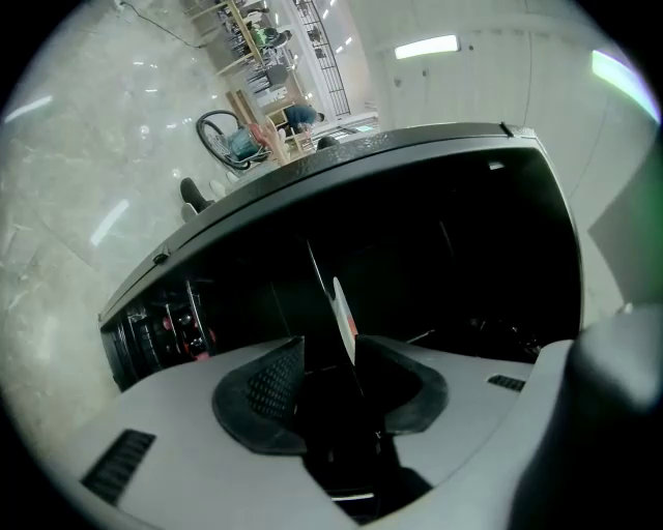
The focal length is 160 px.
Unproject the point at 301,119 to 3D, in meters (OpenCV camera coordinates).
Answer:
(-0.561, -2.839, 2.423)

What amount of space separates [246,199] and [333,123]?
708.4 centimetres

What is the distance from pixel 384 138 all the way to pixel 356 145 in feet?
0.07

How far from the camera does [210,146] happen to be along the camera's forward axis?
88.6 centimetres

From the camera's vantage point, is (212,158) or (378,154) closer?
(378,154)

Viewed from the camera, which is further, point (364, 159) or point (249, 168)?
point (249, 168)

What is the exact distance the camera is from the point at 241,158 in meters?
1.21

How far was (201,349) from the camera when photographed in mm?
288

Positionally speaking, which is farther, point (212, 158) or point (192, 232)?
point (212, 158)

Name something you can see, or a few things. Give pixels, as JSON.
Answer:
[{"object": "plate", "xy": [340, 314]}]

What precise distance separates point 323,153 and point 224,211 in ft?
0.29

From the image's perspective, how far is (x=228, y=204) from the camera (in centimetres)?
10.6

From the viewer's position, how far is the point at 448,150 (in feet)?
0.30

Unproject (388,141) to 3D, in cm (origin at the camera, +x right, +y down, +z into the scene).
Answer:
(4.3, -9.0, 9.5)

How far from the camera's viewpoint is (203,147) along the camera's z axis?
0.83 m

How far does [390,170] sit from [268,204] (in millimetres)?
90

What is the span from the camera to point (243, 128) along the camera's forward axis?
104.9cm

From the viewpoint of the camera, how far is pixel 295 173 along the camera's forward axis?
0.10m
